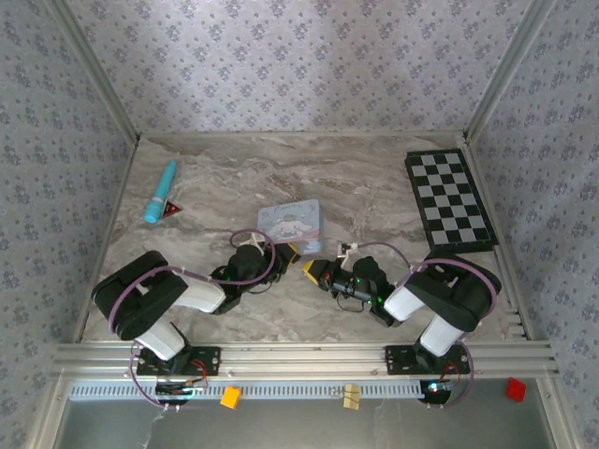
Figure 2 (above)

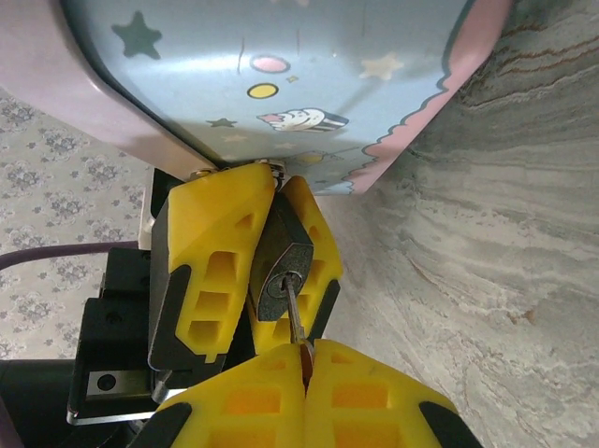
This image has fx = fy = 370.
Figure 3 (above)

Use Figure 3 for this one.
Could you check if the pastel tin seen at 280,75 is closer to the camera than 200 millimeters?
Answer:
yes
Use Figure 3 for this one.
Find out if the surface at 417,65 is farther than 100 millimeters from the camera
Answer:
no
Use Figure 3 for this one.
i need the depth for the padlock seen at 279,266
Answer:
105 millimeters
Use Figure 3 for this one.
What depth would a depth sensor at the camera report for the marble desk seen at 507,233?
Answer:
120 millimeters
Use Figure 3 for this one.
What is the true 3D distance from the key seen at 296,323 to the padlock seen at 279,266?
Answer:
17 millimeters
